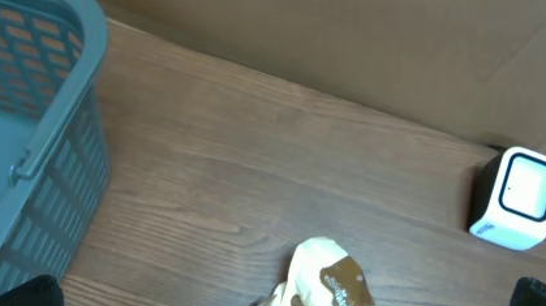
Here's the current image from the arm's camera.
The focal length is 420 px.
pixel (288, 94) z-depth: 26.8 inches
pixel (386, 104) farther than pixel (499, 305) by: 4.4 inches
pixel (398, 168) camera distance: 25.5 inches
